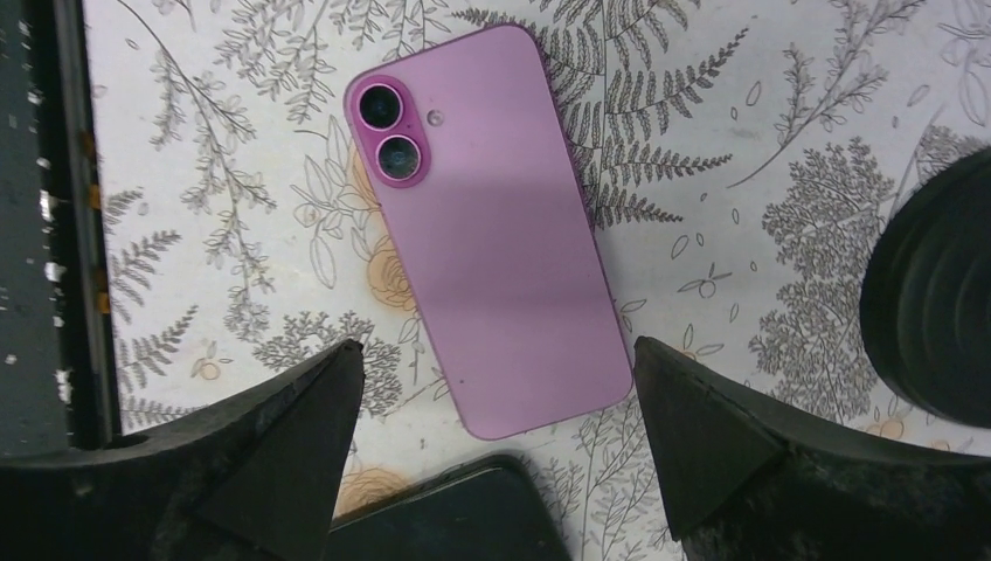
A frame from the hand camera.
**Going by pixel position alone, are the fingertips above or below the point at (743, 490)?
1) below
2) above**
2

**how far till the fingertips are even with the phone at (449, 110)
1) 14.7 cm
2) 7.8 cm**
2

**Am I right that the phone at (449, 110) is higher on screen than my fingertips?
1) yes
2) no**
1

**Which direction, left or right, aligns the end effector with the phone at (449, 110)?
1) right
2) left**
2

